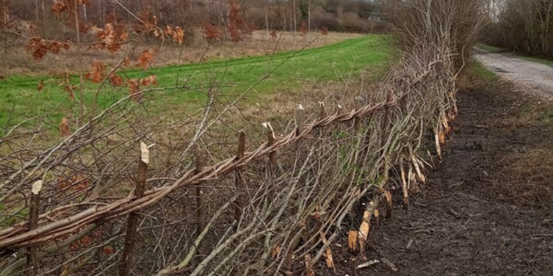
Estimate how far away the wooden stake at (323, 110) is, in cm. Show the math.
Opposite edges: (322, 101), (323, 118)
Physical span ≈ 14.8 cm
Apparent span = √((323 − 322)² + (118 − 101)²) = 17 px
Focal length ≈ 480 px
Depth = focal length × physical span ÷ apparent span = 480 × 14.8 ÷ 17 = 417.9 cm
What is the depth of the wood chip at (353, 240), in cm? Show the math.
Opposite edges: (352, 229), (352, 251)
Physical span ≈ 19.4 cm
Apparent span = 251 − 229 = 22 px
Depth = focal length × physical span ÷ apparent span = 480 × 19.4 ÷ 22 = 423.3 cm
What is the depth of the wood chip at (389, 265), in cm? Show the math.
Opposite edges: (381, 257), (397, 270)
Physical span ≈ 18.1 cm
Apparent span = √((397 − 381)² + (270 − 257)²) = 21 px
Depth = focal length × physical span ÷ apparent span = 480 × 18.1 ÷ 21 = 413.7 cm
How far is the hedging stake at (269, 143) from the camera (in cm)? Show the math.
Opposite edges: (266, 122), (274, 171)
Physical span ≈ 35.0 cm
Apparent span = √((274 − 266)² + (171 − 122)²) = 50 px
Depth = focal length × physical span ÷ apparent span = 480 × 35.0 ÷ 50 = 336.0 cm
